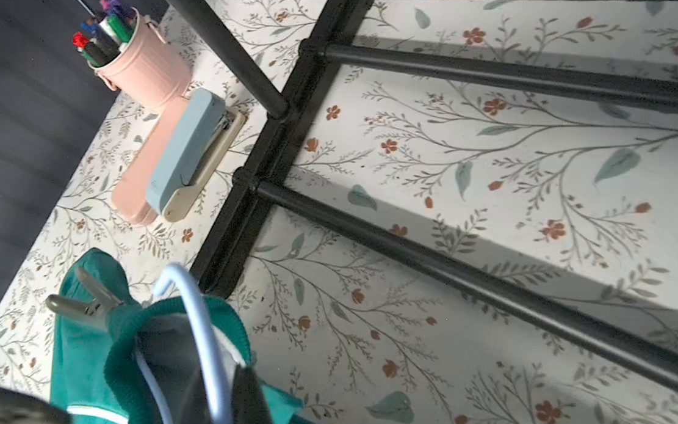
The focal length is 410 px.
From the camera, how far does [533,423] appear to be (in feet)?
1.054

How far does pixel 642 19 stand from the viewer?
0.379 meters

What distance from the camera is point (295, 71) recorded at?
1.430 ft

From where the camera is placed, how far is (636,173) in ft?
1.142

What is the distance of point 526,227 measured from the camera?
35.8 cm

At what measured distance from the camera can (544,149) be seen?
37.1 cm

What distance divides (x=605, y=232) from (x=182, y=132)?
0.376 meters

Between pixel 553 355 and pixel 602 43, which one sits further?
pixel 602 43

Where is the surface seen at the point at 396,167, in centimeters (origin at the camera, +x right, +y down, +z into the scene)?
(4.8, -4.1, 40.6)

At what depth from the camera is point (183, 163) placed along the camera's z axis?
0.437m

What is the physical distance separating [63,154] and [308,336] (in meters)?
0.520

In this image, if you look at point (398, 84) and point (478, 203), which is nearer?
point (478, 203)

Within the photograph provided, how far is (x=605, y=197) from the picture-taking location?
13.74 inches

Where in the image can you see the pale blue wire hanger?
[207, 336]

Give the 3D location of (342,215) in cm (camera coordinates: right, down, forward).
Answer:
(-0.1, 0.1, 37.0)

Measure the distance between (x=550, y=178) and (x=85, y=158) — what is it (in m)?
0.599

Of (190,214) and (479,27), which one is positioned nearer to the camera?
(479,27)

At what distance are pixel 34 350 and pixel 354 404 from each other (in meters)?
0.431
